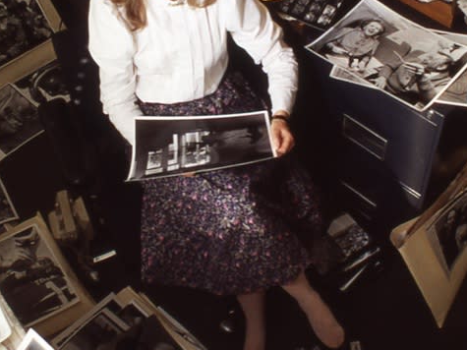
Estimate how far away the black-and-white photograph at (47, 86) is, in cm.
269.5
